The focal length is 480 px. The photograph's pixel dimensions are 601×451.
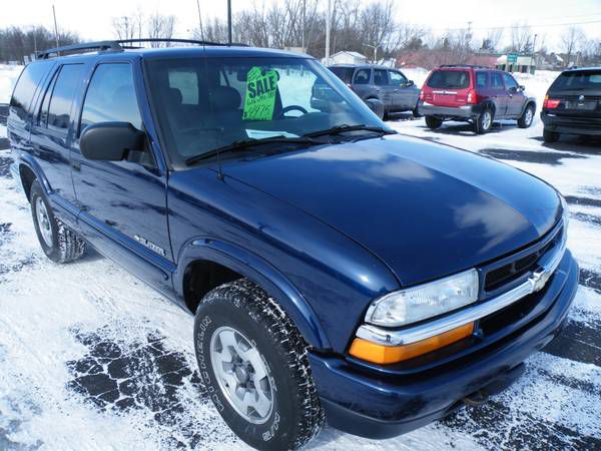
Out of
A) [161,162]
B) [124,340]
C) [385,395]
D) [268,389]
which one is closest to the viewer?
[385,395]

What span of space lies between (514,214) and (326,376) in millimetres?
1137

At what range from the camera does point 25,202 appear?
6348 mm

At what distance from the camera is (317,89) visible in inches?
131

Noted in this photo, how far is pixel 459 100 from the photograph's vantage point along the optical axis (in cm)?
1233

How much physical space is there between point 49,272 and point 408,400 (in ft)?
12.1

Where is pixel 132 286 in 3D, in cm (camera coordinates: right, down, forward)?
(-139, 50, 398)

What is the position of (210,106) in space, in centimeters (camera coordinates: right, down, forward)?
(-51, -67, 271)

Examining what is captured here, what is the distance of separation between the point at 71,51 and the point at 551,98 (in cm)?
983

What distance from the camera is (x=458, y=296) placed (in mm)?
1812

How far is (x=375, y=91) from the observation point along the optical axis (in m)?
14.3

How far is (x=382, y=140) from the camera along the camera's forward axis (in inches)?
118

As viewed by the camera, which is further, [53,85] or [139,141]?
[53,85]

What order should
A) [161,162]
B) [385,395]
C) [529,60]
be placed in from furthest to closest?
[529,60] > [161,162] > [385,395]

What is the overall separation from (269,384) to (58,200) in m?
2.78

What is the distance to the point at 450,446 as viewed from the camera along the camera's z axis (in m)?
2.33

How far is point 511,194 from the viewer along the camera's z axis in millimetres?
2379

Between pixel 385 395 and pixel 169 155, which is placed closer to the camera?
pixel 385 395

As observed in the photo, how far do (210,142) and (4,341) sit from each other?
2023mm

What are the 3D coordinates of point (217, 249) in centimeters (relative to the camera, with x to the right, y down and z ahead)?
(-38, 11, 220)

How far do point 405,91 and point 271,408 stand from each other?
14951 mm

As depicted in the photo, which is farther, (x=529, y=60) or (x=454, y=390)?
(x=529, y=60)

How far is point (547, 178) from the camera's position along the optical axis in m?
7.31
